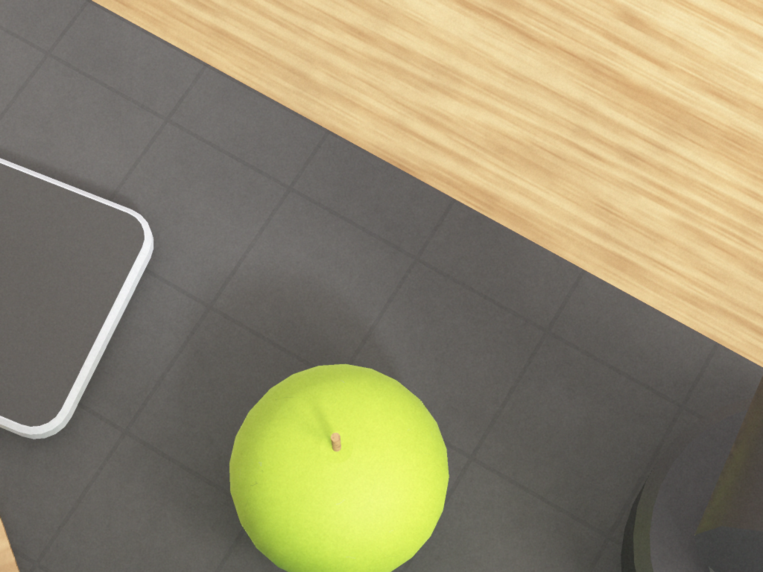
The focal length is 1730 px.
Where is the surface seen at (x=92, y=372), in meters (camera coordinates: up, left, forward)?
(-0.026, 0.088, 0.525)

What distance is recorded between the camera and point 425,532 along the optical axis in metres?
0.48

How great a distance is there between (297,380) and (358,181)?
0.313 feet

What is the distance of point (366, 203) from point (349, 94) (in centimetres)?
77.1

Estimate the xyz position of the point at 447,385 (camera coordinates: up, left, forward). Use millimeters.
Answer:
(-30, -20, 529)

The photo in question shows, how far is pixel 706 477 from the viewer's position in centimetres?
48.2

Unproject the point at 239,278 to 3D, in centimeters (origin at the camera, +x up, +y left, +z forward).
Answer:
(0.2, 4.4, 54.1)

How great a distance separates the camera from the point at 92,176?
0.55 metres

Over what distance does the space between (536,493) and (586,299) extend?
0.06 metres

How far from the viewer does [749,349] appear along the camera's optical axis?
4.067 ft

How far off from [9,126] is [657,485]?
9.36 inches

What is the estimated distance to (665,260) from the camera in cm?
126.4

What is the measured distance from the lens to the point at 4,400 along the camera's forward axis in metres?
0.52

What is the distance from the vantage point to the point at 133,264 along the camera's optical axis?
531 mm

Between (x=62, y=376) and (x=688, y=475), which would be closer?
(x=688, y=475)

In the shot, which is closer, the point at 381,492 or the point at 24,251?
the point at 381,492

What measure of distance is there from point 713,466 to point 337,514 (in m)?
0.11

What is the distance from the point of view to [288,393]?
0.48 m

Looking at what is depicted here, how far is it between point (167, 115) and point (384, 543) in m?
0.17

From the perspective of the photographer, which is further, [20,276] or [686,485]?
[20,276]

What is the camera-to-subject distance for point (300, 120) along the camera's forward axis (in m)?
0.56
